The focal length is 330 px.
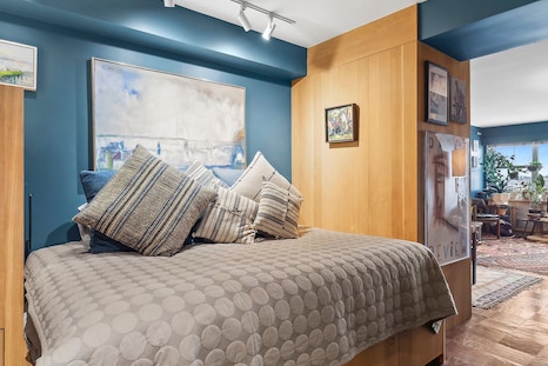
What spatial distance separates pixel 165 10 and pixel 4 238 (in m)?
2.13

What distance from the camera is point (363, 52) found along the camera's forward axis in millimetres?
2958

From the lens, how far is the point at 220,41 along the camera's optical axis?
9.15ft

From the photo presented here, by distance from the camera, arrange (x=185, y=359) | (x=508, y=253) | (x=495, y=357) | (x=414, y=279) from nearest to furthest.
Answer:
1. (x=185, y=359)
2. (x=414, y=279)
3. (x=495, y=357)
4. (x=508, y=253)

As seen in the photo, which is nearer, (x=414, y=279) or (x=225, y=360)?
(x=225, y=360)

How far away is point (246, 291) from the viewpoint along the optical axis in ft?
4.20

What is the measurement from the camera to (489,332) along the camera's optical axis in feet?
9.27

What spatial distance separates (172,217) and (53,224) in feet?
3.16

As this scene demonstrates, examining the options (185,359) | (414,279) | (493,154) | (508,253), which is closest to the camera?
(185,359)

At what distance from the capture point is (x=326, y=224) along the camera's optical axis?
3336 mm

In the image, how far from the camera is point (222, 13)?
8.84 ft

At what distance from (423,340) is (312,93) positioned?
2.40 metres

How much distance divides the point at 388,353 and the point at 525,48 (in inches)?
140

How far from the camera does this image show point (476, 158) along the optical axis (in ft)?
29.3

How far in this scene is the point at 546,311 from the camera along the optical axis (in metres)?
3.29

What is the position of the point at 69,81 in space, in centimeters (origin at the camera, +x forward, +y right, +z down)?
(228, -141, -70)

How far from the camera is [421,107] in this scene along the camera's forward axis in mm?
2681

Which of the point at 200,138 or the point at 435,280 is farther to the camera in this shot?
the point at 200,138

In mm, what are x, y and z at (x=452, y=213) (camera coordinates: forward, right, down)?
(2972, 1572, 269)

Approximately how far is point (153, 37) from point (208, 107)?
71 cm

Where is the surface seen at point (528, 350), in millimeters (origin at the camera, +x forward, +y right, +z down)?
(2509, 1889, 1239)

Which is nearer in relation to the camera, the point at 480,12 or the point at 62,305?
the point at 62,305

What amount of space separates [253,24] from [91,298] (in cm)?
255
